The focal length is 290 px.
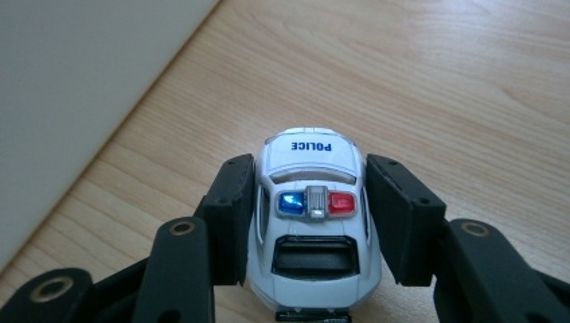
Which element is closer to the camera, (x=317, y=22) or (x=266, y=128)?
(x=266, y=128)

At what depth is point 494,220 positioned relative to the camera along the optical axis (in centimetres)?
11.5

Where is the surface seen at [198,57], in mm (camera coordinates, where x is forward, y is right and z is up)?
(160, -47, 57)

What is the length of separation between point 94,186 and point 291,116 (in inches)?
3.79

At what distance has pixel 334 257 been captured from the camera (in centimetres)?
7.9

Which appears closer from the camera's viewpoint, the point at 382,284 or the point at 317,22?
the point at 382,284

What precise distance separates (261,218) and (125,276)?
37 mm

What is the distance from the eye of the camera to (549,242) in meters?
0.111

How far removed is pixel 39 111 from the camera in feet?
0.333

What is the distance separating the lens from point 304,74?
15.1cm

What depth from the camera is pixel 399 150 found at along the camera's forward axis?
5.12 inches

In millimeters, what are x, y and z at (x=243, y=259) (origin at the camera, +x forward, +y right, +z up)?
(79, -11, -27)

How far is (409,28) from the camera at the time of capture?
0.158 meters

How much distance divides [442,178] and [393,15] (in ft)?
0.321

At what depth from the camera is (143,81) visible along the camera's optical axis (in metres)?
0.144

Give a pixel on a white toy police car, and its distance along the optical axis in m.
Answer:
[311,222], 0.081 m

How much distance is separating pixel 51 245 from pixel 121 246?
3.1 centimetres

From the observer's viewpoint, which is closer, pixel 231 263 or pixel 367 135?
pixel 231 263
